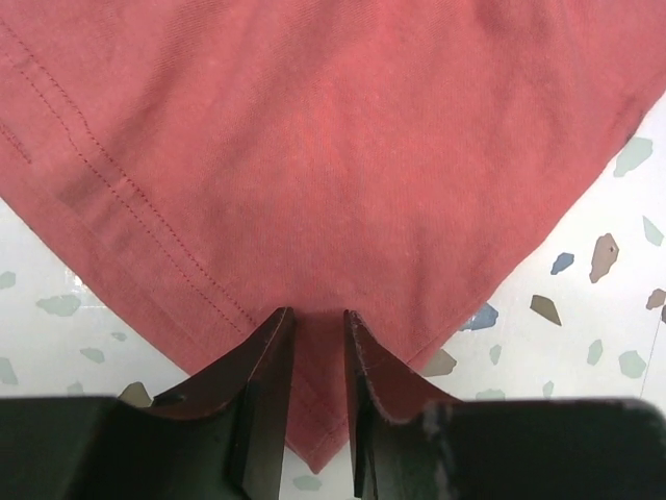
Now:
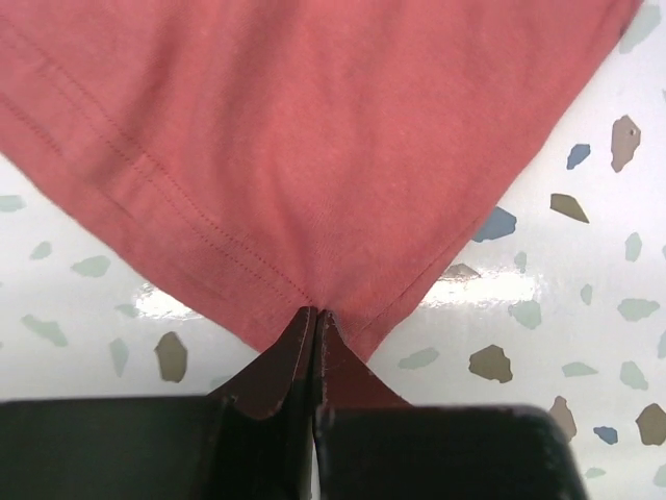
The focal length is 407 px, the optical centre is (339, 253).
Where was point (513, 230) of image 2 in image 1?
[493, 324]
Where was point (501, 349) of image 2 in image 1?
hidden
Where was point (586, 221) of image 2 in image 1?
[559, 324]
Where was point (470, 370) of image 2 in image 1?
hidden
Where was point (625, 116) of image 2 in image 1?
[609, 234]
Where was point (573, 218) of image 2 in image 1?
[548, 319]
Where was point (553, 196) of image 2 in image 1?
[534, 297]
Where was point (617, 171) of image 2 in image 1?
[593, 282]
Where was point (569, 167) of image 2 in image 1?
[553, 272]
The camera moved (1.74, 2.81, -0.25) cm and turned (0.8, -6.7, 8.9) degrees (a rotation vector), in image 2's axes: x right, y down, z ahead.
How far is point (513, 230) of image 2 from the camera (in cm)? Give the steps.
Match in image 1: (493, 324)
Lens distortion: small
With the camera's turn undone = (493, 324) rotated by (-0.8, 6.7, -8.9) degrees = (561, 304)
Disparity in y = 304 - 230 = 74 px
Pixels from centre = 304 - 253 = 51 px
Depth = (focal length · move down - pixels from centre · move ahead) / disparity = (407 · 2.81 - 51 · (-0.25)) / 74 = (1143.67 - (-12.75)) / 74 = 1156.42 / 74 = 15.6 cm
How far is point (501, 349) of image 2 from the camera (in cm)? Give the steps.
Match in image 1: hidden, so can't triangulate
Estimated depth ≈ 16.3 cm
